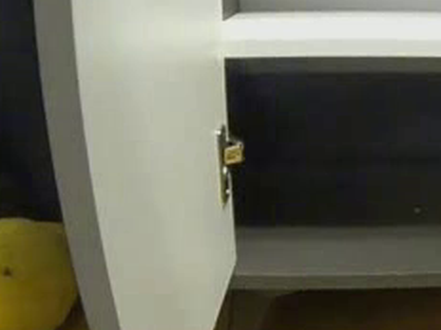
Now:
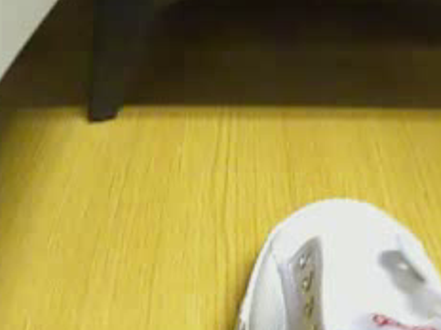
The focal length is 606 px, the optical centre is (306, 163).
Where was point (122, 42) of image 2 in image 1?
[249, 316]
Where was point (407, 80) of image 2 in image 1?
out of view
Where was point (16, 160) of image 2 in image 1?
out of view
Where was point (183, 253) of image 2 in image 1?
out of view
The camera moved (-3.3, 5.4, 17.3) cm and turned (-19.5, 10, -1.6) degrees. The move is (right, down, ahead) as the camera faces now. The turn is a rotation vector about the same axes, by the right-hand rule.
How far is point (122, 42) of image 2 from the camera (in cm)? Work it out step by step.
Same point in image 1: (249, 316)
Lens distortion: too large to triangulate
Depth by eye ≈ 34.3 cm
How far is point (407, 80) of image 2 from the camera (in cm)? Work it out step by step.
Same point in image 1: out of view, so can't triangulate
Depth by eye ≈ 44.1 cm
